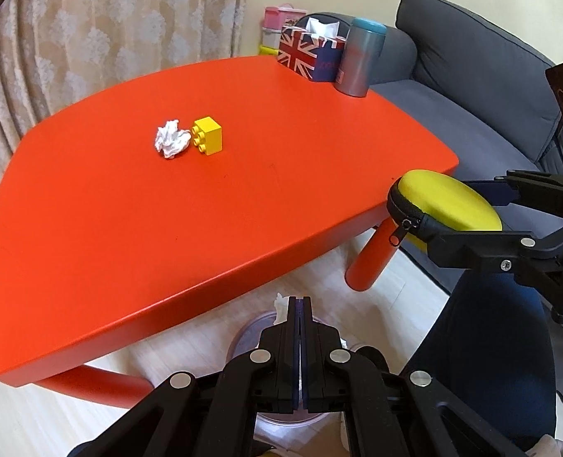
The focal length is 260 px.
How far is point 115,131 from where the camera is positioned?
11.53 inches

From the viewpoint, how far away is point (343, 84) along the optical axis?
16.48 inches

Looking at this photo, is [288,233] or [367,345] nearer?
[288,233]

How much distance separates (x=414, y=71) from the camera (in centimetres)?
80.7

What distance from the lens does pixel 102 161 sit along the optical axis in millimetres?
253

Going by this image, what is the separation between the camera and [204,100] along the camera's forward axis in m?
0.357

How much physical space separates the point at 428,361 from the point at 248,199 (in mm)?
333

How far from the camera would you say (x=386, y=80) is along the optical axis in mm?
710

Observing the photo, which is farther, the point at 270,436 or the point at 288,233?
the point at 270,436

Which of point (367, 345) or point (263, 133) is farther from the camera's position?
point (367, 345)

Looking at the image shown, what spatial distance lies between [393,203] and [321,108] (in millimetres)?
307

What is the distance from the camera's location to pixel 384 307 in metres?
0.688

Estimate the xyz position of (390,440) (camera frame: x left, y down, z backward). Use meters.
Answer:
(-0.024, 0.048, -0.039)

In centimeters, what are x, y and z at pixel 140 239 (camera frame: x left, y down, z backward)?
(12.1, 0.8, -19.4)

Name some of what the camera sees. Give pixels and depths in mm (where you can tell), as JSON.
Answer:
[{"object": "crumpled white tissue", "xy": [280, 303]}, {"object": "translucent pink bin", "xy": [244, 331], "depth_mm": 417}, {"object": "red table", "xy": [123, 227], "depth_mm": 199}, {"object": "yellow toy brick", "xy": [209, 135], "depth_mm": 252}, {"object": "Union Jack tissue box", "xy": [309, 52], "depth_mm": 416}, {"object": "grey tumbler", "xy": [358, 62], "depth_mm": 374}]

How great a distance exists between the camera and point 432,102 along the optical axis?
65.2 centimetres

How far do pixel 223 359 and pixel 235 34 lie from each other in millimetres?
1505

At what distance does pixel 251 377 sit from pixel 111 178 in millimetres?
266
